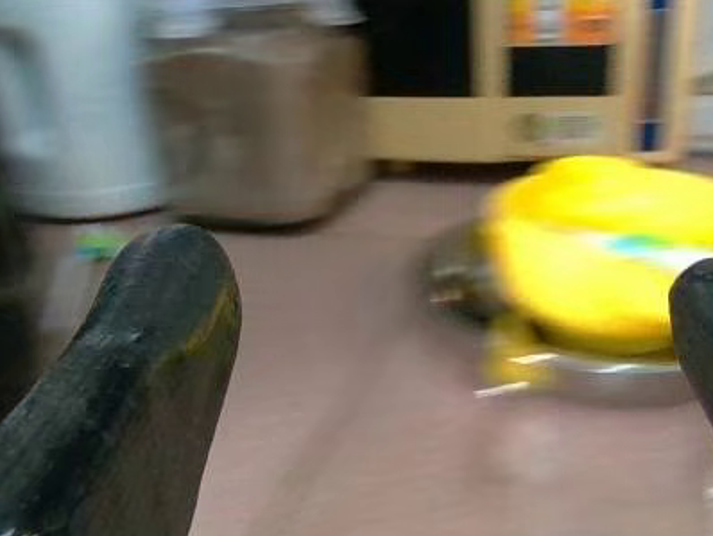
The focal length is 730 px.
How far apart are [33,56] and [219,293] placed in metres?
0.43

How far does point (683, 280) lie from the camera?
0.332 feet

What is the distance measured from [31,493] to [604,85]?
1.478ft

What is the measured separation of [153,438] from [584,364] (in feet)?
0.67

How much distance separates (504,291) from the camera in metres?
0.29

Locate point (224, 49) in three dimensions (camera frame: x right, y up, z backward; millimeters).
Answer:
(-72, 122, -406)

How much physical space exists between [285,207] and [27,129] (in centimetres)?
18.1

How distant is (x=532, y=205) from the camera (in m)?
0.33

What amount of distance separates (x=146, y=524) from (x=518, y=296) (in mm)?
231

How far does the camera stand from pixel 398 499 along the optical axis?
0.23 m

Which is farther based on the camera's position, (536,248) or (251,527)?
(536,248)

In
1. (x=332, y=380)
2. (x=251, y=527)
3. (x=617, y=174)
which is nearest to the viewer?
(x=251, y=527)

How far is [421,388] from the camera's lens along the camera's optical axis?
0.29 m

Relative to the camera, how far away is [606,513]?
0.706 feet

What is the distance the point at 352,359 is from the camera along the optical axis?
0.31 metres

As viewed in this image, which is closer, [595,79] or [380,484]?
[380,484]

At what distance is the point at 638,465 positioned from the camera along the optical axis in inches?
9.12

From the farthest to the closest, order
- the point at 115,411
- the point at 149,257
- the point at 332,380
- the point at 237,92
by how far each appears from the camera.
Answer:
1. the point at 237,92
2. the point at 332,380
3. the point at 149,257
4. the point at 115,411

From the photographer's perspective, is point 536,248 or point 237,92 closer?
point 536,248

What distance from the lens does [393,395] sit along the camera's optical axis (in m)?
0.28

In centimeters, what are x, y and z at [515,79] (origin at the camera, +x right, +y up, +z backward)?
(10.4, 12.3, -46.2)

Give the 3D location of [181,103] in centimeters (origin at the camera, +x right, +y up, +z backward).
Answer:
(-10.1, 9.6, -42.8)

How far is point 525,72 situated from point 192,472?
1.385 ft
